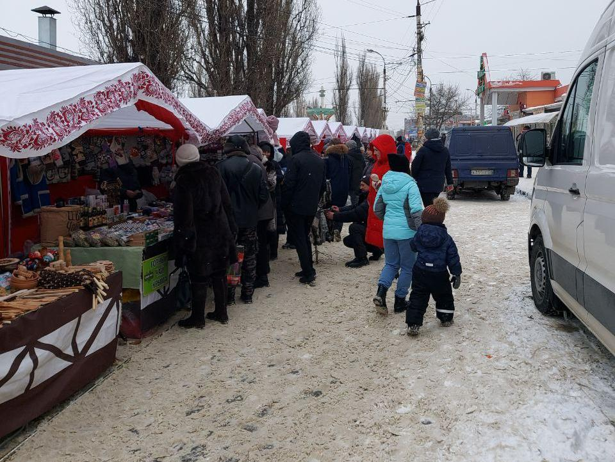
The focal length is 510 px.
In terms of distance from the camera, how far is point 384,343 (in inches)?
187

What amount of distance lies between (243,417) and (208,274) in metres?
1.96

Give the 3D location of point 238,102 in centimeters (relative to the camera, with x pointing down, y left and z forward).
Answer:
(-200, 107, 797)

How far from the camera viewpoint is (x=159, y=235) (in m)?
5.24

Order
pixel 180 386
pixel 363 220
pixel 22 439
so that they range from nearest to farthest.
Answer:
pixel 22 439 < pixel 180 386 < pixel 363 220

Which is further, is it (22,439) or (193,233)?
(193,233)

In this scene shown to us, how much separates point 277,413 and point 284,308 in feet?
7.80

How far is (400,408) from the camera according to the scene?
3.52 m

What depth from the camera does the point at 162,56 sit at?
575 inches

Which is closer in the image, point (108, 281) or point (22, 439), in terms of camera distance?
point (22, 439)

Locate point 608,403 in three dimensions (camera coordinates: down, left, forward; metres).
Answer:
(1.15, -2.00, 3.40)

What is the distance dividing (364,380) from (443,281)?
4.26ft

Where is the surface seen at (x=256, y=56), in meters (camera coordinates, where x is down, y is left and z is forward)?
(-6.35, 1.85, 18.64)

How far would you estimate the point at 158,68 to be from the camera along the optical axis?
14.8 meters

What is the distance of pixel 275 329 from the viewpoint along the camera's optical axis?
5219 millimetres

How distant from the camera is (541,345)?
4434 mm

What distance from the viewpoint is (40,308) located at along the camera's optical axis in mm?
3340

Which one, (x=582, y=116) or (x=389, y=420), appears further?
(x=582, y=116)

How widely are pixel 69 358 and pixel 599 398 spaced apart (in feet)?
12.1

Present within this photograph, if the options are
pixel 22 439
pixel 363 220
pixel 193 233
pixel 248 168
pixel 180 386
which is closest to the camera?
pixel 22 439

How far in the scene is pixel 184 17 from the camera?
15.2m

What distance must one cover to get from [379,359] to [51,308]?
2.59 metres

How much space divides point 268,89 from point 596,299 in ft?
62.0
